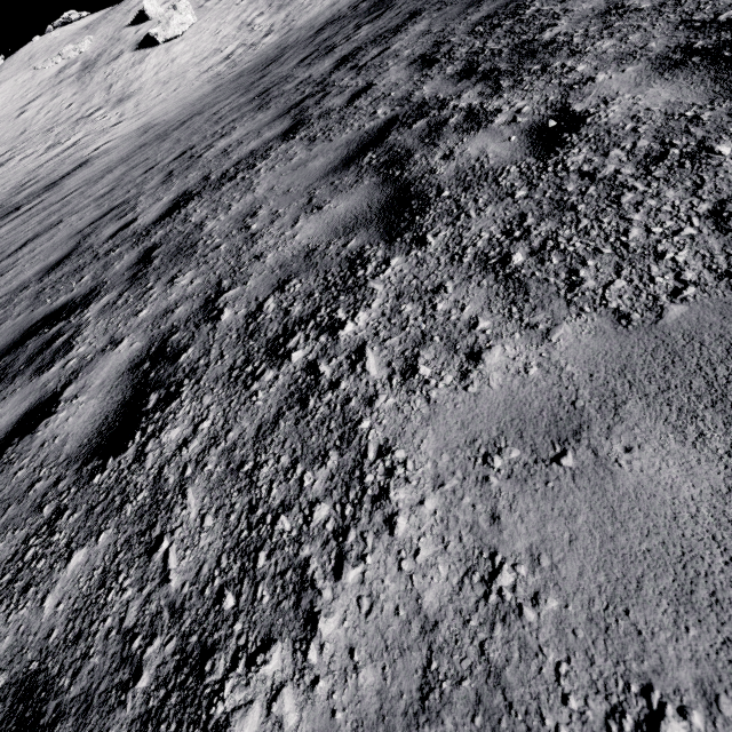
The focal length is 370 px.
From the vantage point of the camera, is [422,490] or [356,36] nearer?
[422,490]

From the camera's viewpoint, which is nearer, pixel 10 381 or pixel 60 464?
pixel 60 464

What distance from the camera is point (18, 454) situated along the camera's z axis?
2.27 m

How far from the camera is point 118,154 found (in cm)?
1385

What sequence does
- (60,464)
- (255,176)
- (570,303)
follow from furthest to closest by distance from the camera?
(255,176) → (60,464) → (570,303)

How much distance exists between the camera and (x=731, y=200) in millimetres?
1523

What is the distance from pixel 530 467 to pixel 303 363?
1.14 meters

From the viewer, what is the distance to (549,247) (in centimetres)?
174

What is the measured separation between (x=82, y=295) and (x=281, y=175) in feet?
8.42

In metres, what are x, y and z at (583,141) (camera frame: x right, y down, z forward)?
(1.34, -1.39, 2.26)

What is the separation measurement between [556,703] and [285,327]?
1852 millimetres

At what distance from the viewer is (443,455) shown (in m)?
1.25

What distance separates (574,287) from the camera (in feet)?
5.00

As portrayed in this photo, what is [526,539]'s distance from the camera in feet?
3.30

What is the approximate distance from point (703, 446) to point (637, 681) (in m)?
0.61

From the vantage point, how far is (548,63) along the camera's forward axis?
11.0 ft

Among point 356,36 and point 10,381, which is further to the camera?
point 356,36

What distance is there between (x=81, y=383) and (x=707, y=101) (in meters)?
4.27

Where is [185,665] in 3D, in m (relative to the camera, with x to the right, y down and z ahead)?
(-0.55, 0.91, 1.11)

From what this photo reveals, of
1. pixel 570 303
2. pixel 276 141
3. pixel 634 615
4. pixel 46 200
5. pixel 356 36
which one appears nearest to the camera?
pixel 634 615

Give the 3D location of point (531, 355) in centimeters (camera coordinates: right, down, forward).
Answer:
(63, -4, 139)

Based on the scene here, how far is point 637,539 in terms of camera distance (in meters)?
0.92

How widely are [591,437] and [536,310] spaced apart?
603mm
